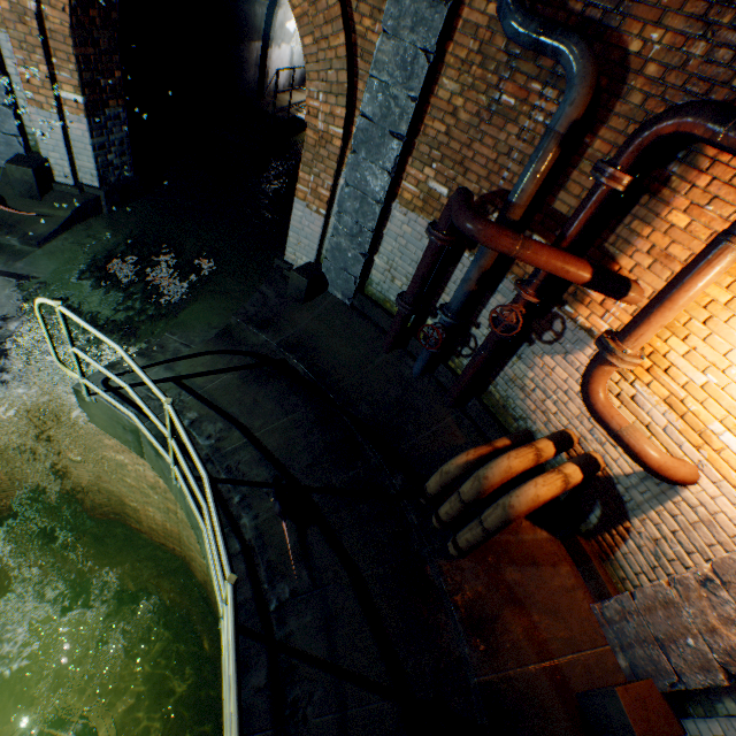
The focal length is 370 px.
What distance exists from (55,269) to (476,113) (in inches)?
230

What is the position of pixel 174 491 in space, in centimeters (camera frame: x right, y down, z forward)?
(-217, 138, 412)

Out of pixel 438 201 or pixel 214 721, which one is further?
pixel 214 721

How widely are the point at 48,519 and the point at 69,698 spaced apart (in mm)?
6096

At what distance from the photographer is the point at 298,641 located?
3.09 m

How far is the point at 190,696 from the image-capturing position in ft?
33.7

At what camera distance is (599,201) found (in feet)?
10.1

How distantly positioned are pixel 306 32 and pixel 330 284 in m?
3.04

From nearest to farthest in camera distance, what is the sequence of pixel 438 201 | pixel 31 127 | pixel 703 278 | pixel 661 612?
pixel 703 278 < pixel 661 612 < pixel 438 201 < pixel 31 127

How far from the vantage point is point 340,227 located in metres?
5.25

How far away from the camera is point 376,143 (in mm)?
4426

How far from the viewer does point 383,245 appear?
206 inches

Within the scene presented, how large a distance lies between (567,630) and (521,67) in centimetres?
536

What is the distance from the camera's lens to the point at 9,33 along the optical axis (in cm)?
465

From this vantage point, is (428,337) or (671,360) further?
(428,337)

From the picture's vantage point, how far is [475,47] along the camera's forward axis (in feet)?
12.0

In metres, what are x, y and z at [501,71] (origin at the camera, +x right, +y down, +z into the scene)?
(1.30, -2.88, 3.58)

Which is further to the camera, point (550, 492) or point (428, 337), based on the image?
point (428, 337)

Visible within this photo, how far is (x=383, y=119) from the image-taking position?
4254mm

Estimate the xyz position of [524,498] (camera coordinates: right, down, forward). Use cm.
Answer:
(135, 112, 317)

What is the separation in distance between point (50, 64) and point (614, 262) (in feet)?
24.3

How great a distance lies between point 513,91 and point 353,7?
6.76ft

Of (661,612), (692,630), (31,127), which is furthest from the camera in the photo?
(31,127)
